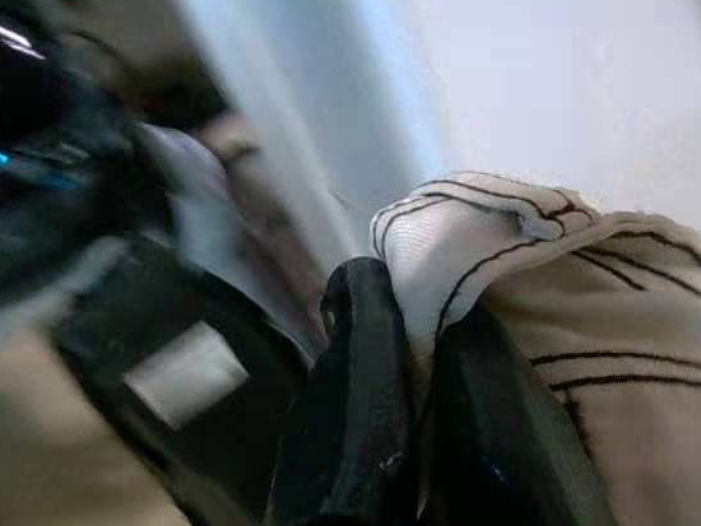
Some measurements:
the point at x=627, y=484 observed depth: 75mm
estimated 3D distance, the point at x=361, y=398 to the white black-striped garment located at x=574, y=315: 45mm
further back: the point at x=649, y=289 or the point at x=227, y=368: The point at x=227, y=368
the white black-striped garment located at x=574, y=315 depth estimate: 86mm
